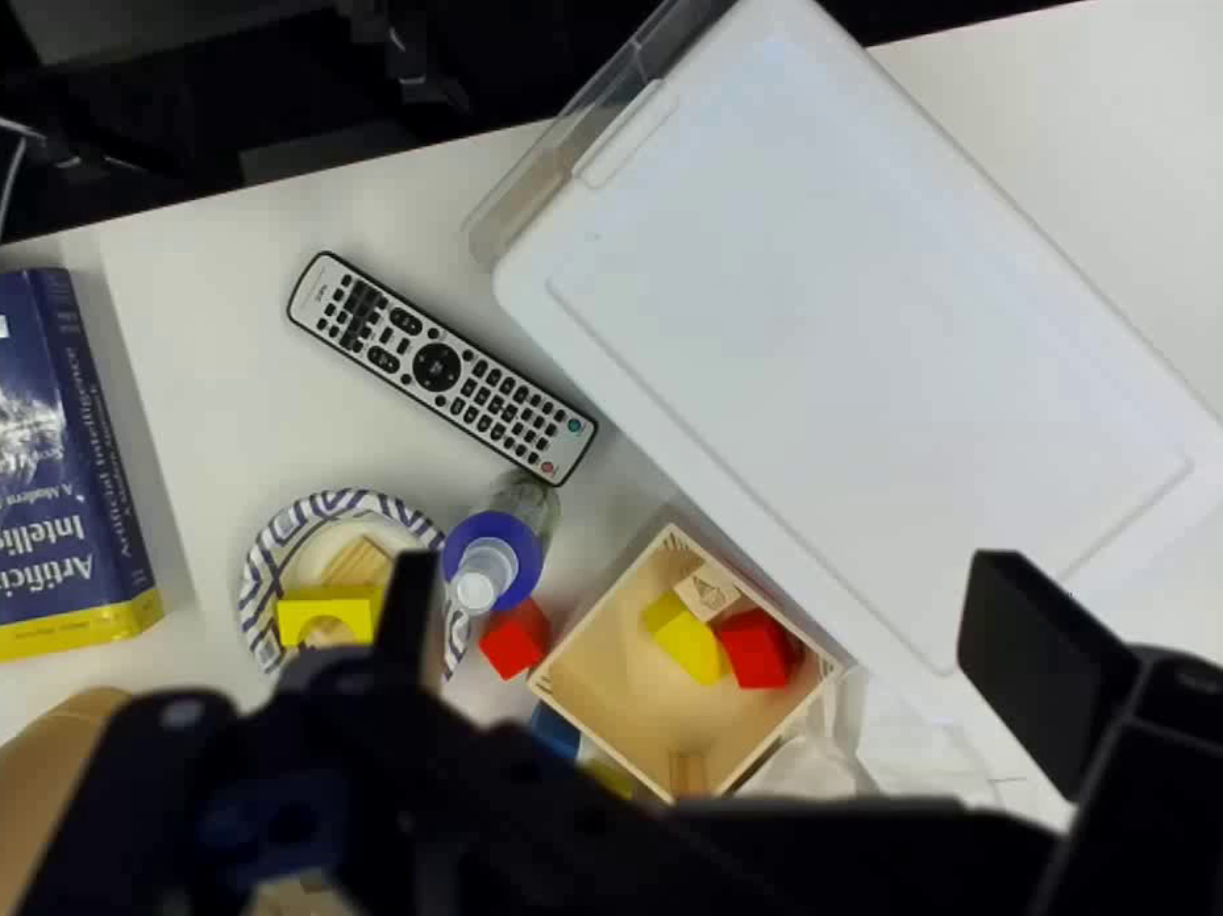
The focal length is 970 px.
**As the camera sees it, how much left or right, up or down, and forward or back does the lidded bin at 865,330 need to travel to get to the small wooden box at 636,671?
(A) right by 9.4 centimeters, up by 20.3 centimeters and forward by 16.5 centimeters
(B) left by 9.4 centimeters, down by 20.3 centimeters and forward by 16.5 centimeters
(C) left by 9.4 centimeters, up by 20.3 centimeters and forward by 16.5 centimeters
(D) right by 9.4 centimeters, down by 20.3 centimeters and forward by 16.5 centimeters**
(B) left by 9.4 centimeters, down by 20.3 centimeters and forward by 16.5 centimeters

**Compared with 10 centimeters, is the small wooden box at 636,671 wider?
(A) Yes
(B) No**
(A) Yes

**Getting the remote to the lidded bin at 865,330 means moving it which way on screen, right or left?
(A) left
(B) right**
(B) right

